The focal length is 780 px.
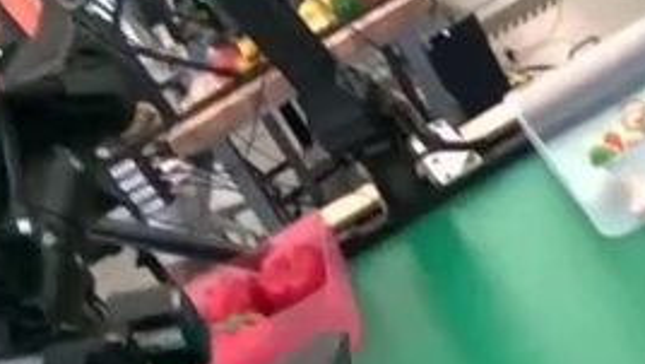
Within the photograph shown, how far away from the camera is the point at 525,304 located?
1.934 ft

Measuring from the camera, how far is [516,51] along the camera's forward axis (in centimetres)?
449.6

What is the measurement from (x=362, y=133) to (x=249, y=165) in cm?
197.9

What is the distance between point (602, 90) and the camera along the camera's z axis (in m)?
0.816

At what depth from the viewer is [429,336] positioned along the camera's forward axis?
631mm

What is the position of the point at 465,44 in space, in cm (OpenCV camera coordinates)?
(52.3, -49.4, 285.0)

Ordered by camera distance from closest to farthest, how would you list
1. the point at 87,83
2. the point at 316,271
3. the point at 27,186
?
the point at 27,186 → the point at 87,83 → the point at 316,271

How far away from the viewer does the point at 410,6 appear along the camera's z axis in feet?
7.529

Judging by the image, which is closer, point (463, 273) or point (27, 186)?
point (27, 186)

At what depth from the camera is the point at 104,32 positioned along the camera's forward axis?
0.522 metres

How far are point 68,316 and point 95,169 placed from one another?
123 millimetres

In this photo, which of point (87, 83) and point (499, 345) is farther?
point (499, 345)

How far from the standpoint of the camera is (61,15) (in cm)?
50.8

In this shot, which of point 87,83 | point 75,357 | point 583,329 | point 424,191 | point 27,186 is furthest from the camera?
point 424,191

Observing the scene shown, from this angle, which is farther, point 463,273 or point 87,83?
point 463,273

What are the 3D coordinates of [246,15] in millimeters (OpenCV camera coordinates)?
(-63, -144, 718)

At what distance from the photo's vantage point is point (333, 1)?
2.453 m

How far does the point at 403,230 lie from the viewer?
0.840 meters

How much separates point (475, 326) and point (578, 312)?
0.090m

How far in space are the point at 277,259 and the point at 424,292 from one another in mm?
160

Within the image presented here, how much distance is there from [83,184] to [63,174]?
0.011 meters

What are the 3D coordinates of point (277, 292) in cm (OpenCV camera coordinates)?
(-4.1, 10.7, 76.3)

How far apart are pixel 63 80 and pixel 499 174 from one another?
0.501 metres
